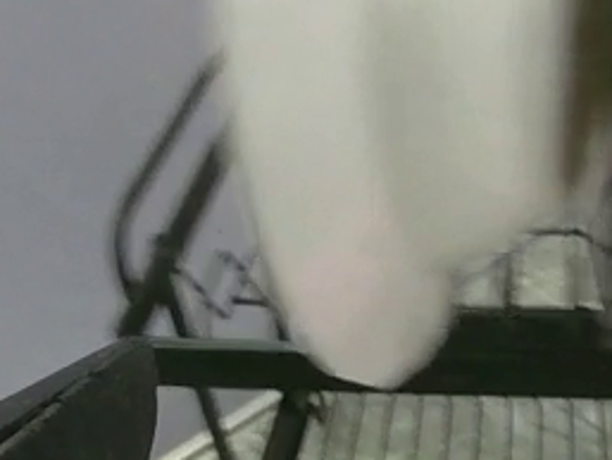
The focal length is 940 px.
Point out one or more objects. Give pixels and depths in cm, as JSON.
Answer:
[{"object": "blurred white plate", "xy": [365, 39], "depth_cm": 17.4}]

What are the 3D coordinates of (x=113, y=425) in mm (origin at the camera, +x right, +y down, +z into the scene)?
(-26, 27, 134)

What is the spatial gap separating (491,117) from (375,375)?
79 millimetres

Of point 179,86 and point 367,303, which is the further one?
point 179,86

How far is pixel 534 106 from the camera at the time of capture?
0.198 meters

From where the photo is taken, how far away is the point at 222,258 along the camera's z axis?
0.588 meters

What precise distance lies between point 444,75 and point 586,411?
399 millimetres

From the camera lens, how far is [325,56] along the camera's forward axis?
17.2 centimetres

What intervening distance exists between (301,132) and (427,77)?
2.9 cm

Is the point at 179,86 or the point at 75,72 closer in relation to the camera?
the point at 75,72

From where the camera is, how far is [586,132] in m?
0.214

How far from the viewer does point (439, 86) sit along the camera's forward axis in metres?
0.186

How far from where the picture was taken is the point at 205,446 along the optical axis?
593 millimetres

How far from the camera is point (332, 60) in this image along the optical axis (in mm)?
173

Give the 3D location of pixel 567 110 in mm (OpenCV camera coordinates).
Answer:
(59, -27, 205)

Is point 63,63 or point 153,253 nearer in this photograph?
point 153,253

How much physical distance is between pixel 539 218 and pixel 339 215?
0.061m

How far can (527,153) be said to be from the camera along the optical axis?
20.5 cm
